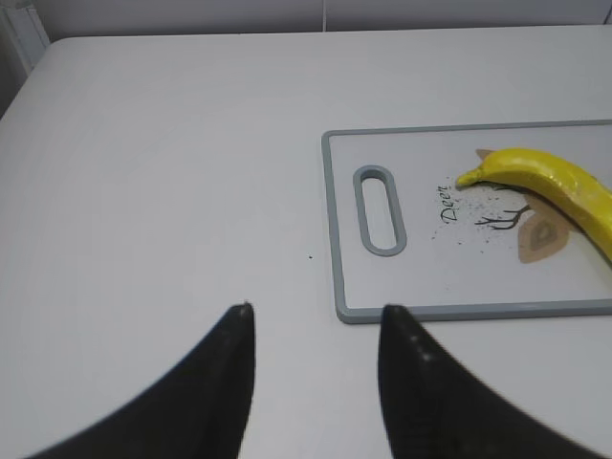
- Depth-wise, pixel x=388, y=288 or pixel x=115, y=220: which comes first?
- pixel x=388, y=288
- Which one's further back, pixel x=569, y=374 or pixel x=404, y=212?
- pixel x=404, y=212
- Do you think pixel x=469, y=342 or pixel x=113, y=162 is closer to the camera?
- pixel x=469, y=342
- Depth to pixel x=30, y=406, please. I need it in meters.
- approximately 0.333 m
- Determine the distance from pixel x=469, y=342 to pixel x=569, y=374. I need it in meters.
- approximately 0.070 m
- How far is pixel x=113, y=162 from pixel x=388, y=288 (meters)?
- approximately 0.315 m
